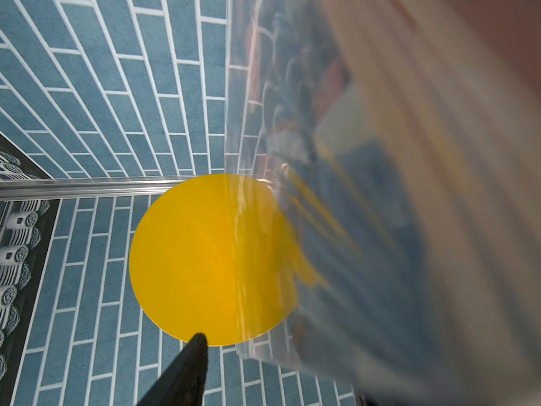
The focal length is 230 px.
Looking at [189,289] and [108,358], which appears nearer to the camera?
[189,289]

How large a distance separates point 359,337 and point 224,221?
19.4 cm

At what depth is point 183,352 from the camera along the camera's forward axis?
82mm

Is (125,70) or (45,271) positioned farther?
(45,271)

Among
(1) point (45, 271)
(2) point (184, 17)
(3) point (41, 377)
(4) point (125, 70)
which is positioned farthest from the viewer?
(1) point (45, 271)

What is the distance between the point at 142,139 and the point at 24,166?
26.7cm

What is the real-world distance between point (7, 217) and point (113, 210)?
215 mm

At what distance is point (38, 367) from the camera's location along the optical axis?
428mm

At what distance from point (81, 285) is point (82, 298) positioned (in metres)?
0.03

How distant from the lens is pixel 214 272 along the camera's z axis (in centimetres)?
25.7

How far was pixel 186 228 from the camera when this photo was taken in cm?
27.7

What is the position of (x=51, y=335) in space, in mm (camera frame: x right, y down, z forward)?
(-436, 246, 453)

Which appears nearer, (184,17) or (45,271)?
(184,17)

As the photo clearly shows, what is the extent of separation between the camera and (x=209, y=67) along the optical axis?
38.9cm

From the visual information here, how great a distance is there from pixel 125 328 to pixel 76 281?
5.88 inches

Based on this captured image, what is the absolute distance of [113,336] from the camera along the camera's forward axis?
469mm

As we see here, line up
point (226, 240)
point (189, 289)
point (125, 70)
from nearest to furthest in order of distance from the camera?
point (189, 289) → point (226, 240) → point (125, 70)

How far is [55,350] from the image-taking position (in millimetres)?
443

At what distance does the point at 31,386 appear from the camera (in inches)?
16.32

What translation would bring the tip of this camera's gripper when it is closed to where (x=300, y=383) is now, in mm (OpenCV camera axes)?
(66, 315, 395)

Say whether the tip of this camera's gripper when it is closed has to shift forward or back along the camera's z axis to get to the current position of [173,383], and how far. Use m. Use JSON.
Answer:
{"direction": "back", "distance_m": 0.022}

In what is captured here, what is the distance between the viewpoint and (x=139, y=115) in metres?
0.45

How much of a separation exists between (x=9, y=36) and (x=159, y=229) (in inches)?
12.48

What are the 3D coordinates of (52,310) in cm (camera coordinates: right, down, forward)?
(-45.0, 20.8, 47.1)

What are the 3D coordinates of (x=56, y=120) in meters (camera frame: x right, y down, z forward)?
(-0.391, -0.140, 0.432)

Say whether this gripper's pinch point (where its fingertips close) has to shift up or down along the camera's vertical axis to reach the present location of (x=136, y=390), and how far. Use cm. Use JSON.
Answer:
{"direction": "down", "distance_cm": 28.7}

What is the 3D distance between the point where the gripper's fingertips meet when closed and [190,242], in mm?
201
